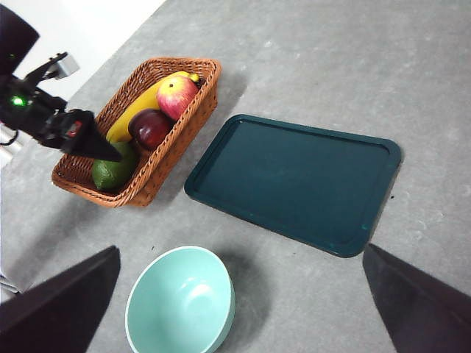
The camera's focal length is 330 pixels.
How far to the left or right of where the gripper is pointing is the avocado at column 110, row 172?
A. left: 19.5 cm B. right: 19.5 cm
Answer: A
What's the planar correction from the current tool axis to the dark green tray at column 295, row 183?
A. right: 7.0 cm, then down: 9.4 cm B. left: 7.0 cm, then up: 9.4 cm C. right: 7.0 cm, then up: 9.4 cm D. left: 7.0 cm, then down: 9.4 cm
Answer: A
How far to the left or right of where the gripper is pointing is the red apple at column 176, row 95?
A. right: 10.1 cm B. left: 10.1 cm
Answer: B
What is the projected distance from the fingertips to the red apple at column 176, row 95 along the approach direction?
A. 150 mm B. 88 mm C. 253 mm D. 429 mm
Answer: D
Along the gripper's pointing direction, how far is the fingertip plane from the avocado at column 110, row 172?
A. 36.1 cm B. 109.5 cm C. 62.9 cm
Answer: A
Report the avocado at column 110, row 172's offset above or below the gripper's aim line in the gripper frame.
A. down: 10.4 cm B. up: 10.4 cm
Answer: A
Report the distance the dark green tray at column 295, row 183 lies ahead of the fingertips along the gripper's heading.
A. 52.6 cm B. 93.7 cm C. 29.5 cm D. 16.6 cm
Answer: C
